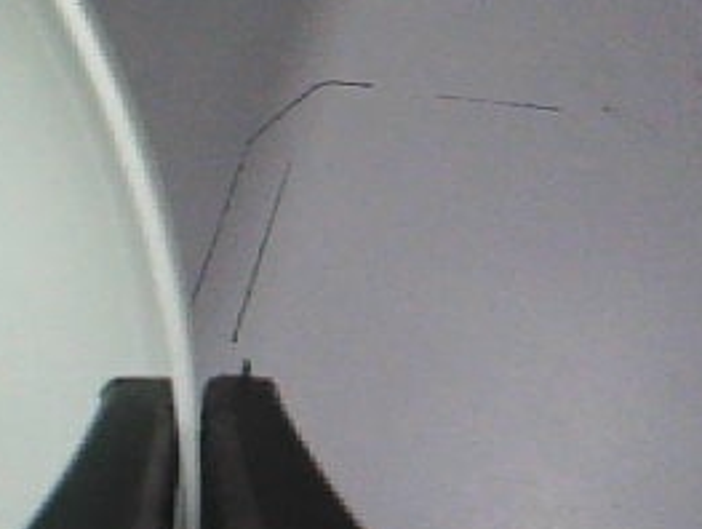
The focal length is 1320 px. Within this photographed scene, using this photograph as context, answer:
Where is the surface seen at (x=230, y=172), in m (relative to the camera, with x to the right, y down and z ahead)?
(-0.146, -0.112, 1.597)

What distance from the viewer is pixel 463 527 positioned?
131.3 cm

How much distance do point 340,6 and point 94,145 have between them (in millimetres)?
1651

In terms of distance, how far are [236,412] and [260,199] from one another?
1.466 m

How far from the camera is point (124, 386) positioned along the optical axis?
4.40 inches

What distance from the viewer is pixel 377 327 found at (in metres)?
1.453

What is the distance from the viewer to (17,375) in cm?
14.7

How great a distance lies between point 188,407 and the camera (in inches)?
4.31

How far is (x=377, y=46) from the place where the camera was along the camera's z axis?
67.18 inches

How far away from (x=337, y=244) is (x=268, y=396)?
141.1 centimetres

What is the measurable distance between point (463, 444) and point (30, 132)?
124.7 cm

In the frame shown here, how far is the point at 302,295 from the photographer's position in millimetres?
1482

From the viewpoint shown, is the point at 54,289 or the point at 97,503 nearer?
the point at 97,503

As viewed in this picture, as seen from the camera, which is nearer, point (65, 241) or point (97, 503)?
point (97, 503)

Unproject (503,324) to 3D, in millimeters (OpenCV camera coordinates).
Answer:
(159, 62, 1442)

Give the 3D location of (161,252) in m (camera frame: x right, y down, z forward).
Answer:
(-0.019, -0.001, 0.131)

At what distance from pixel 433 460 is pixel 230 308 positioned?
286 millimetres

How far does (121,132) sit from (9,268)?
30mm

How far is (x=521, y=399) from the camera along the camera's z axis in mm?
1377

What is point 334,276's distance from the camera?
1497mm
